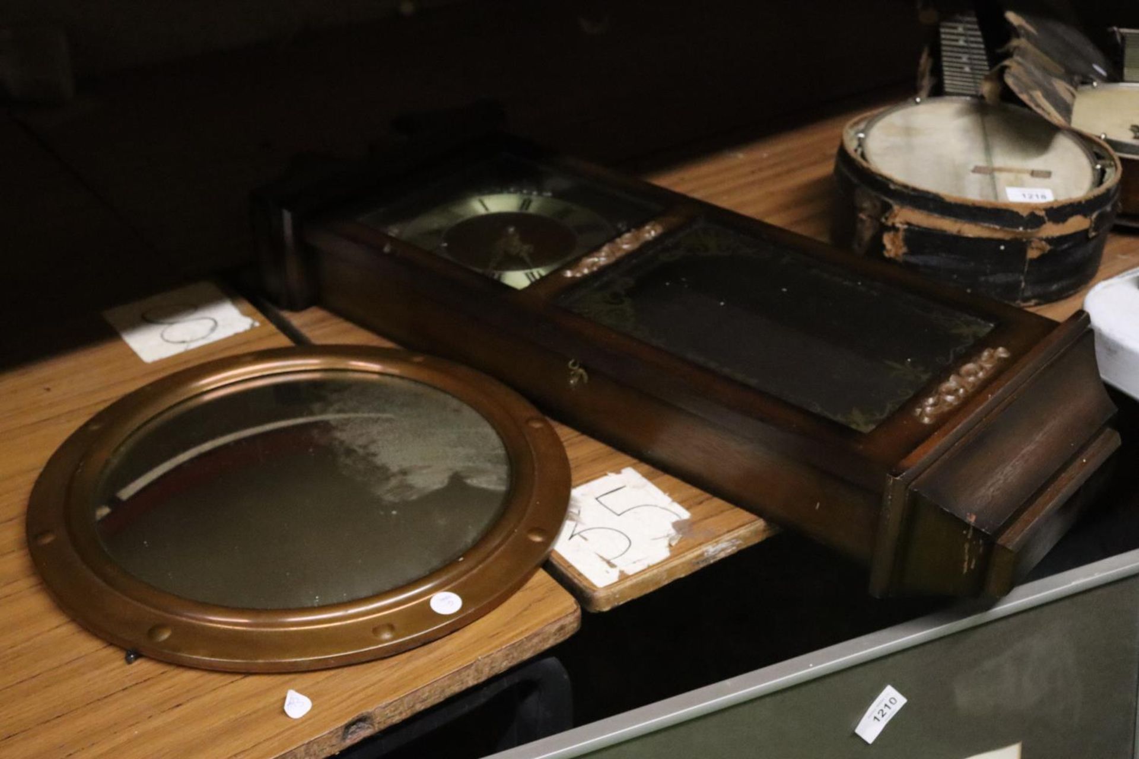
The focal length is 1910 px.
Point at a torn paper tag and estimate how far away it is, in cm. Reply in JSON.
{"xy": [178, 321], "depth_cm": 161.4}
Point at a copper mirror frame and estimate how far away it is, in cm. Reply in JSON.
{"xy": [314, 624], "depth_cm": 126.6}
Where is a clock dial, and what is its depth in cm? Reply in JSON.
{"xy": [505, 215], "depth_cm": 162.5}
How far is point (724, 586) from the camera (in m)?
2.03
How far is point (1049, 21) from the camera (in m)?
1.88
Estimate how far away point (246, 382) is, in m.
1.49
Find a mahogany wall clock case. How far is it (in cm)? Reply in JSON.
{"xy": [718, 351], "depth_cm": 141.6}
